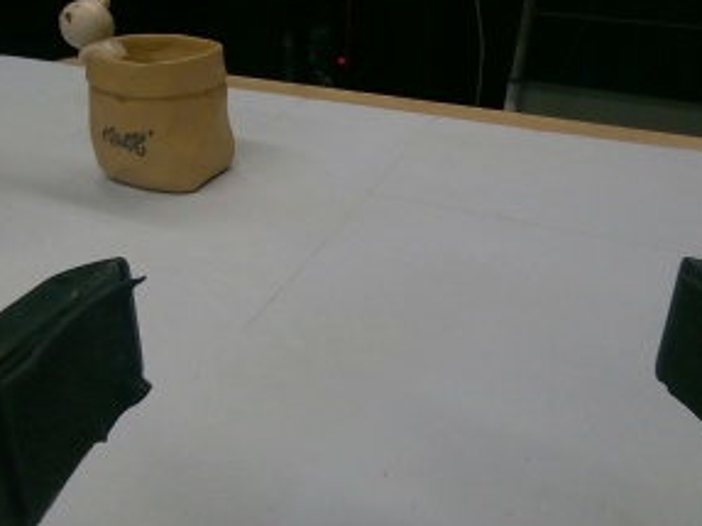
Query: What's the depth of the spot at (x=363, y=277) in this frame?
A: 24.9 centimeters
B: 16.6 centimeters
Result: A
Query: How much distance separates the camera from the spot at (x=52, y=204)?
A: 30.7 centimeters
B: 63.3 centimeters
Result: A
Query: How far is the spot at (x=245, y=404) from me, looking through this camera?
A: 4.1 centimeters
B: 1.9 centimeters
C: 8.7 centimeters
D: 18.6 centimeters
Result: D
Query: Which lies at a shorter distance from the camera: the spot at (x=646, y=42) or the spot at (x=353, y=25)?
A: the spot at (x=646, y=42)
B: the spot at (x=353, y=25)
Result: A
Query: How far is the spot at (x=209, y=333) from me, looking through this camera?
A: 10.9 centimeters
B: 21.6 centimeters
C: 5.6 centimeters
Result: B
Query: The spot at (x=245, y=404) to the spot at (x=363, y=277), how far?
A: 8.7 centimeters
B: 14.7 centimeters
Result: A
Query: Under 39 centimeters from the camera, the spot at (x=221, y=434)?
A: No
B: Yes
Result: B
